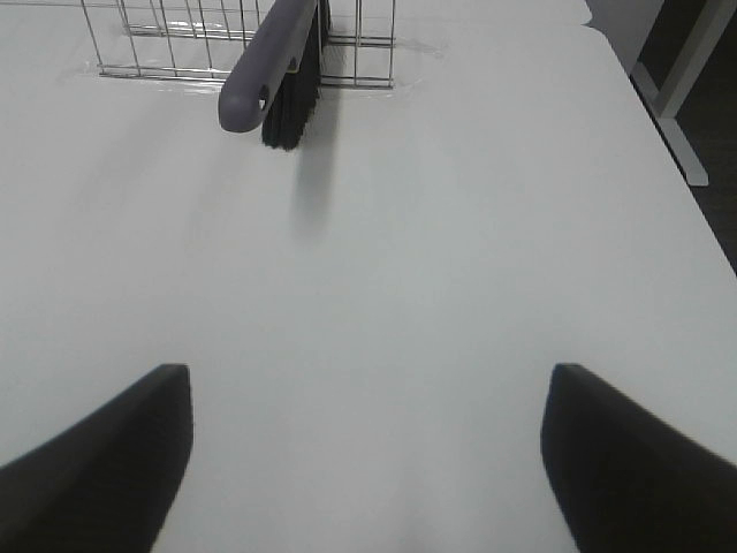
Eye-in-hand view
Need the camera-distance difference: the spot at pixel (356,77) minus the spot at pixel (727,310). (in m)
Answer: around 0.17 m
Seen from the camera, which is farther off, the spot at pixel (659,305) or the spot at pixel (472,498)?
Answer: the spot at pixel (659,305)
The brush at (274,63) is how far from the camera? (in m)
Answer: around 0.39 m
Range to the spot at pixel (472,297)? (in m)
Answer: around 0.43 m
Find the distance between the spot at pixel (82,294) and the camera. (in m)
Answer: around 0.41 m
At what distance from the camera does the spot at pixel (47,319) appear? (in m)
Answer: around 0.40 m
